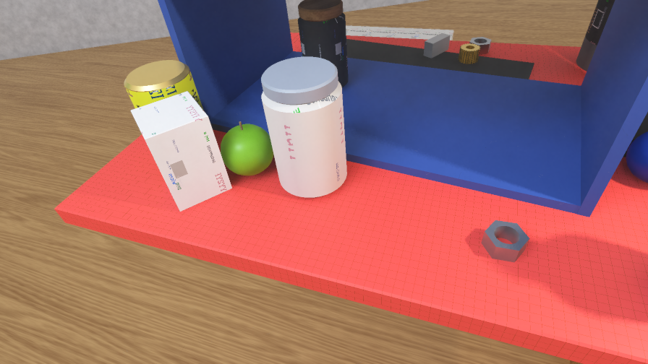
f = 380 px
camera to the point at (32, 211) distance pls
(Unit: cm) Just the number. 182.3
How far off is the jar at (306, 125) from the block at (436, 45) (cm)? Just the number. 39.5
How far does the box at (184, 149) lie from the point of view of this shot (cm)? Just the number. 38.3
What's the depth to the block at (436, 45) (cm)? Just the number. 63.9
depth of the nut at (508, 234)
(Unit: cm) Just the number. 35.2
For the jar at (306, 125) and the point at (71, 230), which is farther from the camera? point at (71, 230)
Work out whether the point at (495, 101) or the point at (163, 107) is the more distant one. point at (495, 101)
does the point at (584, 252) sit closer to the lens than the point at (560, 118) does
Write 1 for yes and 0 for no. 1
